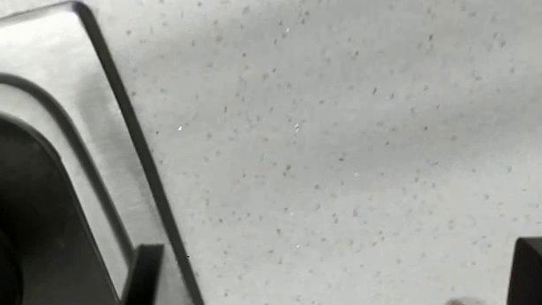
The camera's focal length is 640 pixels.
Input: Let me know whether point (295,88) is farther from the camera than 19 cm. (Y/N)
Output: Y
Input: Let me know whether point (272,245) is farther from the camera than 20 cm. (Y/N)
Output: Y
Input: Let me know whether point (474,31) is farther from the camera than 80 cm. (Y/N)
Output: N
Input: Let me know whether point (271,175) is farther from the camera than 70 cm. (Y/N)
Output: N
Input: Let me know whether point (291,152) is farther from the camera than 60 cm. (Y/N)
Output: N
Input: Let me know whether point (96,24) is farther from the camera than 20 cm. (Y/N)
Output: Y
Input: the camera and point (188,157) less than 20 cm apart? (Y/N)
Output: N
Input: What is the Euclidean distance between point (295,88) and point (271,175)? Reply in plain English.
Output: Estimated: 5.3 cm.
